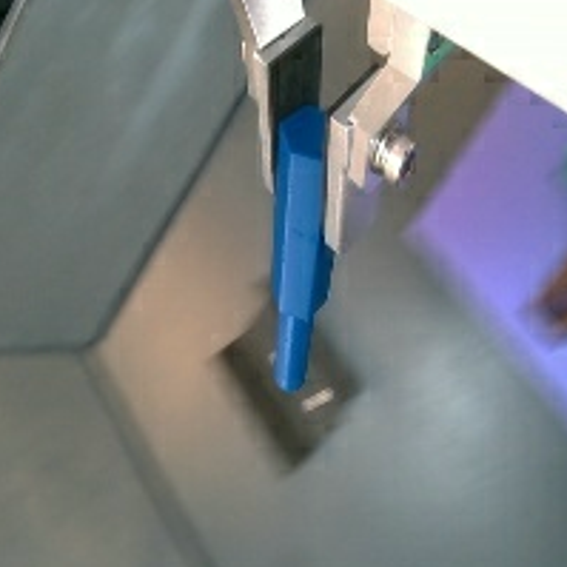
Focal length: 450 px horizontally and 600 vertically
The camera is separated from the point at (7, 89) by 466 mm.
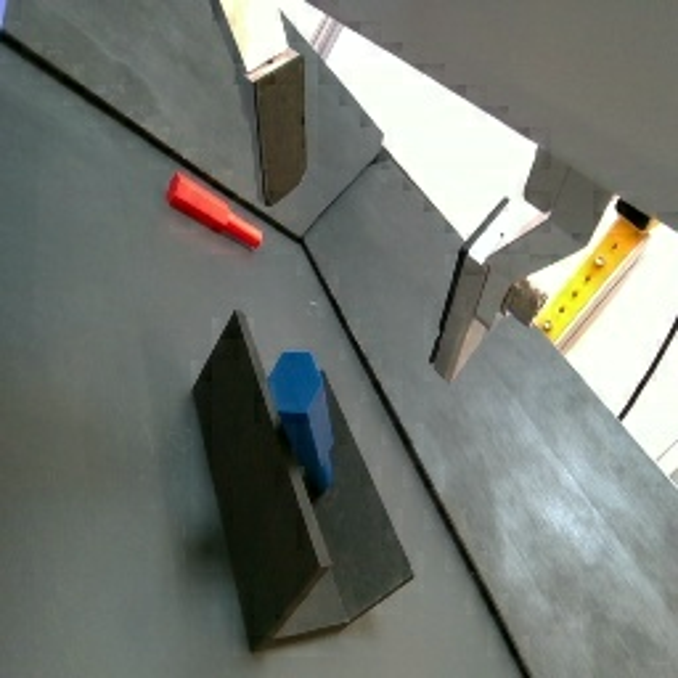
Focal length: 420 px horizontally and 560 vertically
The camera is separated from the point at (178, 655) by 154 mm.
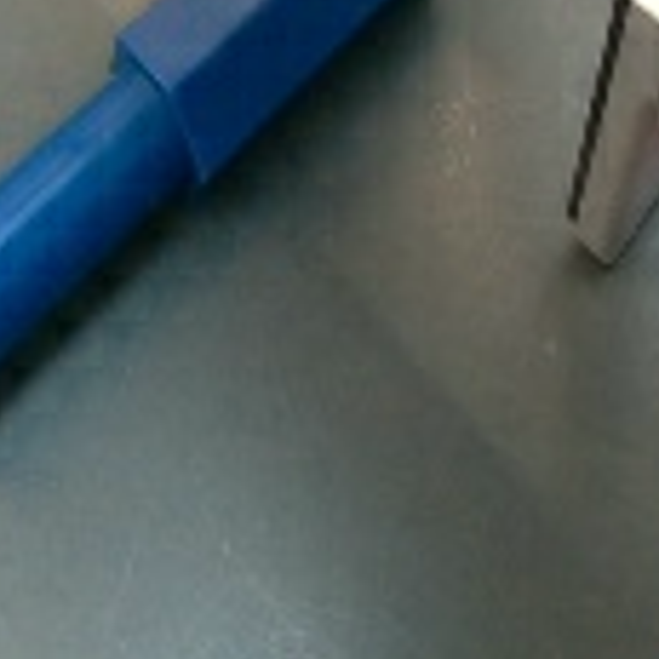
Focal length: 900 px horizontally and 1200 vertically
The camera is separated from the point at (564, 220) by 134 mm.
